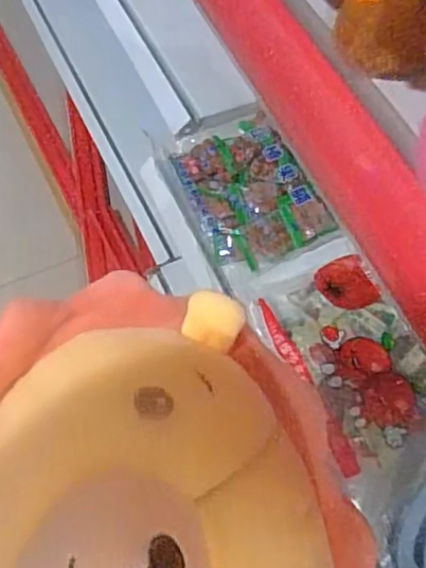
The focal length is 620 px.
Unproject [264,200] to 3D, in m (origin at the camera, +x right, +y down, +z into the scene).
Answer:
(0.047, -0.082, 0.591)

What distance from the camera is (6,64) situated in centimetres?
135.8

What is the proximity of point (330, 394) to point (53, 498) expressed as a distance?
367mm

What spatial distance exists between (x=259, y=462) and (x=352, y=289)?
1.214 ft

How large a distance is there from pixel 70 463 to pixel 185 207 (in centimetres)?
42.8

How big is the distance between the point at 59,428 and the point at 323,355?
1.216ft

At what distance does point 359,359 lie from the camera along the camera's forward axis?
21.28 inches

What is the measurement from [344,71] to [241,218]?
0.316 metres

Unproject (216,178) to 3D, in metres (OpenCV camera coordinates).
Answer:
(0.002, -0.106, 0.601)

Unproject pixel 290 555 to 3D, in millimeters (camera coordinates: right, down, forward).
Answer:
(22, 79, 202)

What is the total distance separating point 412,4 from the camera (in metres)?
0.242

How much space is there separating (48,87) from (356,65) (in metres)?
1.249

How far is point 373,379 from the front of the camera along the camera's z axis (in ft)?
1.742

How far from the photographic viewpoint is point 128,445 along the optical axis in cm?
19.0

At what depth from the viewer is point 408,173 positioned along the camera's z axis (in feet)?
0.865

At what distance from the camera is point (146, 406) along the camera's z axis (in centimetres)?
19.9

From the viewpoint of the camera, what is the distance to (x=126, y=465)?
0.187 m

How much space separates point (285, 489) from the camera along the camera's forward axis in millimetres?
209
